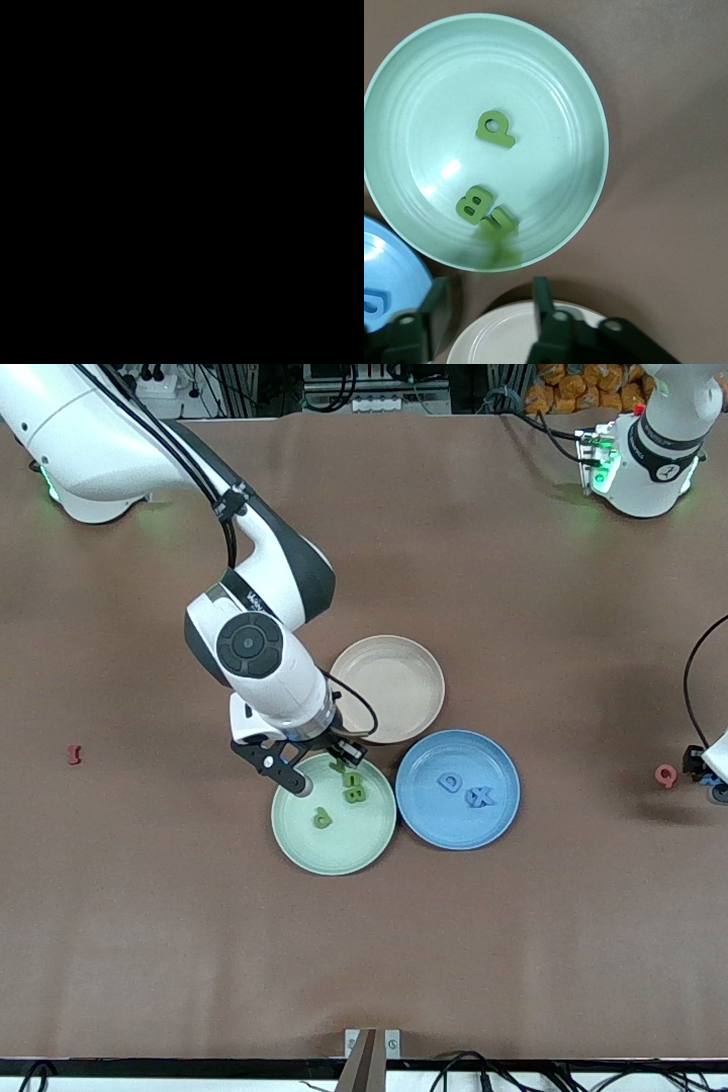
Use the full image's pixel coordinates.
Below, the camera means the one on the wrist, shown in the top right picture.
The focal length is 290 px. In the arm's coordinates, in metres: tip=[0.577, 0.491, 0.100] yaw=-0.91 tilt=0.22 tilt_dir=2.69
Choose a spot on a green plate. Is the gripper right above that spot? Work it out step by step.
Green plate: pixel (569, 98)
Going straight down, the gripper lands at: (517, 230)
Gap right in the image ≈ 0.041 m
Gap up in the image ≈ 0.109 m
Image right, in the arm's axes = (cos(yaw), sin(yaw)) = (cos(-0.91), sin(-0.91)) = (0.614, -0.790)
Image up, in the arm's axes = (-sin(yaw), cos(yaw)) = (0.790, 0.614)
Move = gap right × image right + gap up × image up = 0.041 × (0.614, -0.790) + 0.109 × (0.790, 0.614) = (0.111, 0.035) m
New position = tip + move = (0.577, 0.491) + (0.111, 0.035) = (0.688, 0.526) m
Length of the move = √(0.111² + 0.035²) = 0.116 m
Lined up (within 0.02 m)? 0.116 ≥ 0.02, so no
